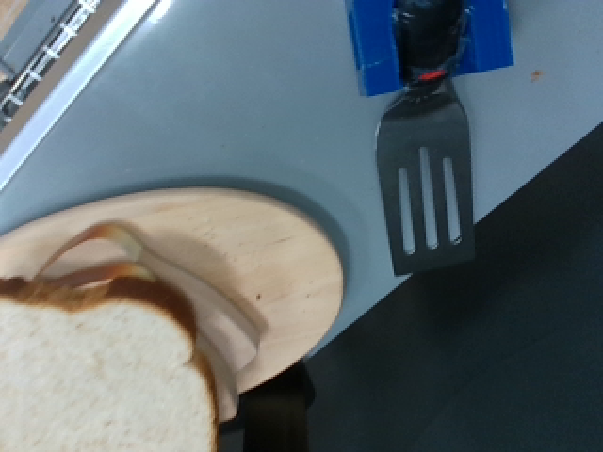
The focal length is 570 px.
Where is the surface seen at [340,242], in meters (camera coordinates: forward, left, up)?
(0.284, -0.015, -0.009)

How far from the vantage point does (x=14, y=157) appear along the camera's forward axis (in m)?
0.26

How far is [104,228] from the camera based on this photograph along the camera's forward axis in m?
0.25

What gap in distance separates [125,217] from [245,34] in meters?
0.09

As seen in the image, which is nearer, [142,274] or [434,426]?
[142,274]

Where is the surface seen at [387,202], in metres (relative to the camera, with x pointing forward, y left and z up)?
(0.272, -0.036, 0.010)

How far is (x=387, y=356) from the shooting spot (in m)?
0.48

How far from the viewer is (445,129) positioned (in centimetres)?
25.3

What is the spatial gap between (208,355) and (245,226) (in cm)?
5.9

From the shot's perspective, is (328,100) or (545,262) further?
(545,262)

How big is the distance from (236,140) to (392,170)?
0.07 meters

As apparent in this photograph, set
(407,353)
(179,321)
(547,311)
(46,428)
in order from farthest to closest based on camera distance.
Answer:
(407,353)
(547,311)
(46,428)
(179,321)

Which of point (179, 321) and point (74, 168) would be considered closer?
point (179, 321)

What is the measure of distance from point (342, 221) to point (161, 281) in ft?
0.29

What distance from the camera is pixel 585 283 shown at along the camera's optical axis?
0.40 meters

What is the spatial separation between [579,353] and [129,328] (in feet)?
0.97

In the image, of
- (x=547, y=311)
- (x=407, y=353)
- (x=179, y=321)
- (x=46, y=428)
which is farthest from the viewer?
(x=407, y=353)

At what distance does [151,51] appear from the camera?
0.772ft

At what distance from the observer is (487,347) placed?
422mm

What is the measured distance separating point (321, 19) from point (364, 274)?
0.13 meters

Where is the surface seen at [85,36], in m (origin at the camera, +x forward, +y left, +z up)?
(0.243, 0.094, 0.078)

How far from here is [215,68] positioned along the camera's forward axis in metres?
0.24

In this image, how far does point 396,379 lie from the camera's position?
461 mm
